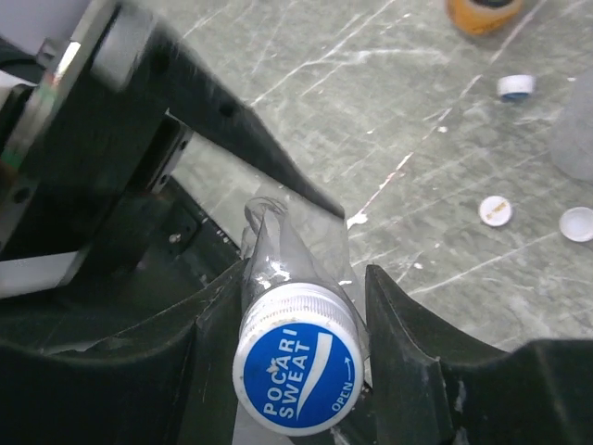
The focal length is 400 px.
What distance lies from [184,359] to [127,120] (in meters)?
0.099

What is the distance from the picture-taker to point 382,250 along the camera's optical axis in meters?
0.429

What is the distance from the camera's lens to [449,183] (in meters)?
0.399

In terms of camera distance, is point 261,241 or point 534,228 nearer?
point 261,241

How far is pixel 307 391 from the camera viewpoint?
104mm

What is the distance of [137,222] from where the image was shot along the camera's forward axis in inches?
7.55

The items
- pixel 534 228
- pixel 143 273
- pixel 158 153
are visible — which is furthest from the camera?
pixel 534 228

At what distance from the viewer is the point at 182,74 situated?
0.133 metres

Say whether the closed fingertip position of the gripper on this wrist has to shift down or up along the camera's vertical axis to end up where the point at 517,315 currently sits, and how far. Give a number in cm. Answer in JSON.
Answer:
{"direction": "down", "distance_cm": 7.2}

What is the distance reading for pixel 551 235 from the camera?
36.1cm

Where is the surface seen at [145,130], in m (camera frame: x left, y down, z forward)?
(0.057, -0.035, 0.155)

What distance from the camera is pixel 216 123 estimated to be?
5.86 inches

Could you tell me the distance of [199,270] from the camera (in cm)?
52.0

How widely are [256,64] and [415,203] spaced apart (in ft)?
0.834

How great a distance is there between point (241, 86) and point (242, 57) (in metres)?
0.035

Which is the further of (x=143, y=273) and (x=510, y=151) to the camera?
(x=510, y=151)

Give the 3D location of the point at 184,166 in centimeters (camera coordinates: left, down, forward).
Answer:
(14.4, -7.3, 53.3)

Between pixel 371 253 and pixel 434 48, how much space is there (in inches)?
8.79

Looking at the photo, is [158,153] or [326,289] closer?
[326,289]

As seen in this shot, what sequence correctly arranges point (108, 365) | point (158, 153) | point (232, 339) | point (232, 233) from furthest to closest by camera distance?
point (232, 233) > point (158, 153) > point (232, 339) > point (108, 365)

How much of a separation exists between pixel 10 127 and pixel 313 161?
35.3 cm

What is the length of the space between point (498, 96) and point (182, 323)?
1.287ft

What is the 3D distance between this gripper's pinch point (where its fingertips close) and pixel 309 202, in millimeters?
39

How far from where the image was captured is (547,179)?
362 mm

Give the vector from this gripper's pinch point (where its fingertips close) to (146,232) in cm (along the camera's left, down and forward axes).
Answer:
(7.9, -1.3, 5.6)

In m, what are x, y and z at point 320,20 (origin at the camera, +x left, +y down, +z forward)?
(-0.027, -0.229, 0.453)

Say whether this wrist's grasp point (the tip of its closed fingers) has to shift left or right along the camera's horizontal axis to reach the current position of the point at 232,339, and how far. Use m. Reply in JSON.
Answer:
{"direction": "left", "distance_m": 0.023}
